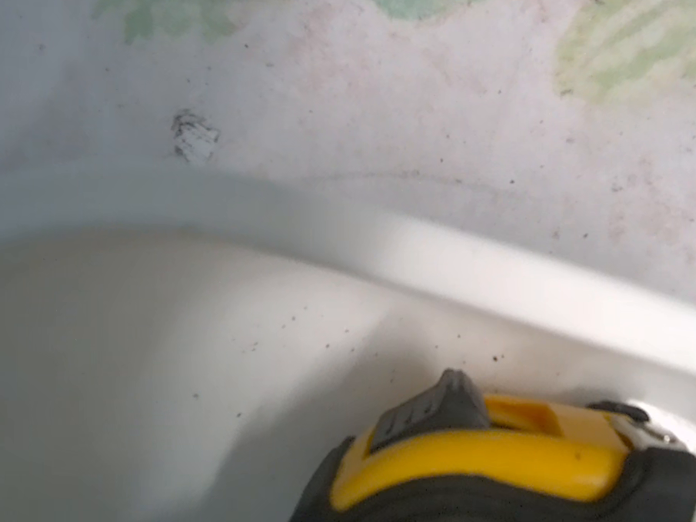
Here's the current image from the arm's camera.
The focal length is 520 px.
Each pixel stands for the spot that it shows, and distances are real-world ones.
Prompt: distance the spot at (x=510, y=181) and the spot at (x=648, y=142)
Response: about 2.9 centimetres

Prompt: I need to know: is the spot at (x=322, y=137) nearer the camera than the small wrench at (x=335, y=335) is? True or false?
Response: I'd need a view that shows the small wrench, and this one doesn't.

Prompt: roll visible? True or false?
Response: false

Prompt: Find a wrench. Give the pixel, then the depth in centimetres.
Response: I can't spot any wrench.

